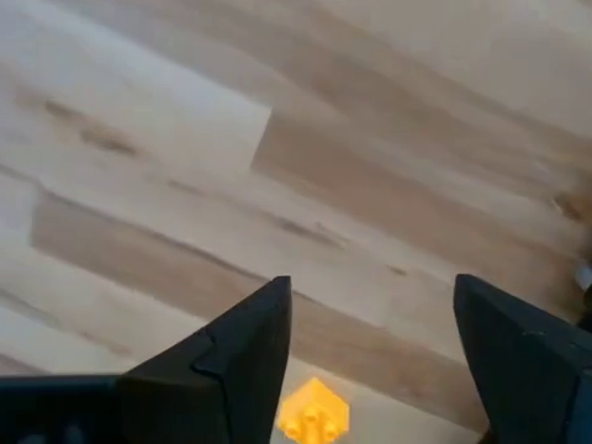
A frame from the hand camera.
Q: Quick check: fingertips to the small yellow-orange block at (312,413), along the approach axis, how far? Use centimeters. Answer in a sentence.
A: Measured along the approach axis, the fingertips are short of the small yellow-orange block at (312,413) by 8.8 cm.
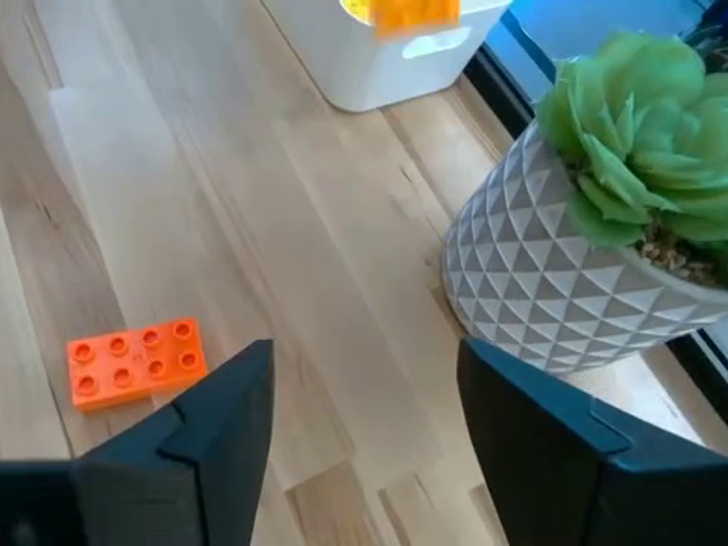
Q: Quick check: fingertips to the white tray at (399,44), along the approach axis, how far? Use centimeters. Answer in a sentence.
A: Measured along the approach axis, the fingertips are short of the white tray by 25.7 cm.
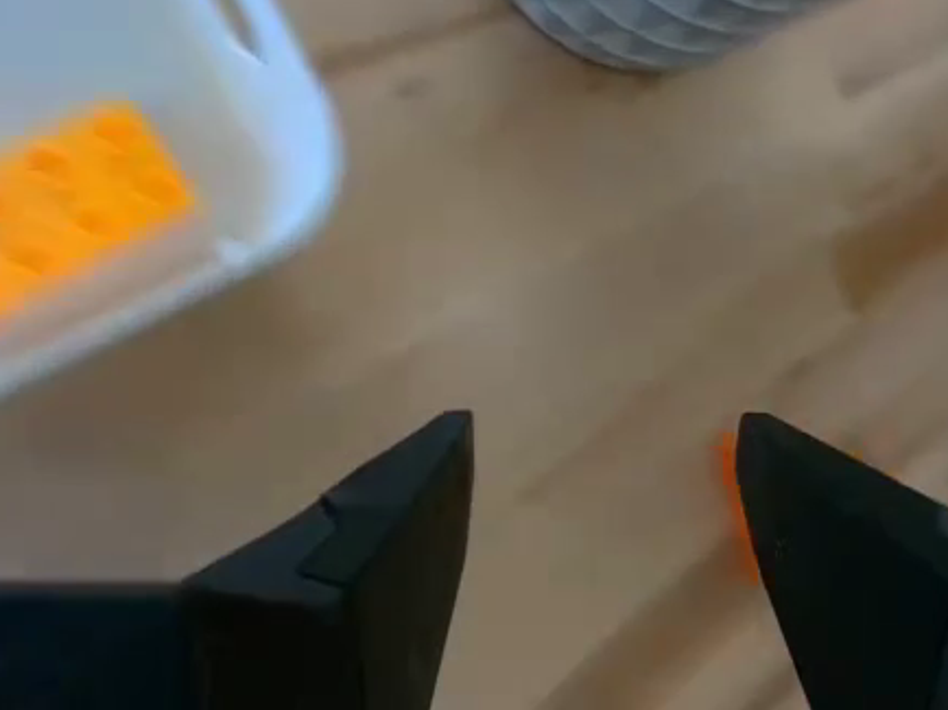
Q: Quick check: fingertips to the yellow-orange brick at (27,210), along the approach axis, how far? Use centimeters. Answer in a sentence.
A: Measured along the approach axis, the fingertips are short of the yellow-orange brick at (27,210) by 7.0 cm.
